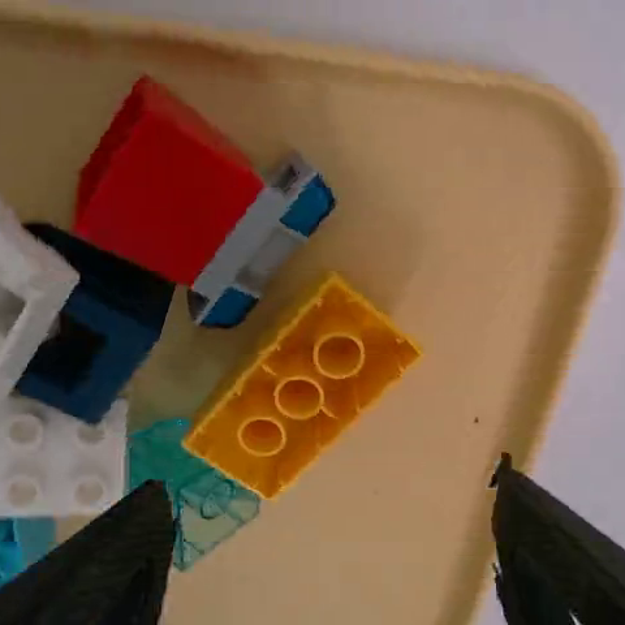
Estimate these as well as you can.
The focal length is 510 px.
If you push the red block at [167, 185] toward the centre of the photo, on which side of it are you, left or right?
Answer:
left
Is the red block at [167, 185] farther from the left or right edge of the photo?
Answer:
right
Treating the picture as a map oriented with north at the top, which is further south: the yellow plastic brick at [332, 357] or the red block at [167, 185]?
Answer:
the yellow plastic brick
